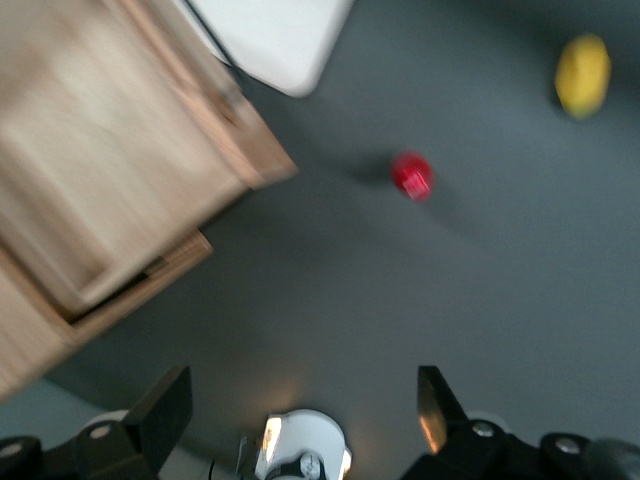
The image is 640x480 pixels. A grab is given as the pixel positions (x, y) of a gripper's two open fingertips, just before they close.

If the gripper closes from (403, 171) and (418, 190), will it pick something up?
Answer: No

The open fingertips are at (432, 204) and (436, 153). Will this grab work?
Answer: No

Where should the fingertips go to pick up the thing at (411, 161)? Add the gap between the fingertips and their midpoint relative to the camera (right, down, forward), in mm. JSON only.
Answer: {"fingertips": [[384, 178], [441, 176]], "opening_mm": 76, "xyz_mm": [120, -86, 525]}

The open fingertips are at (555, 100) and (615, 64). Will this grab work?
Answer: Yes

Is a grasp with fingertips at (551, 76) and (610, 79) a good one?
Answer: Yes

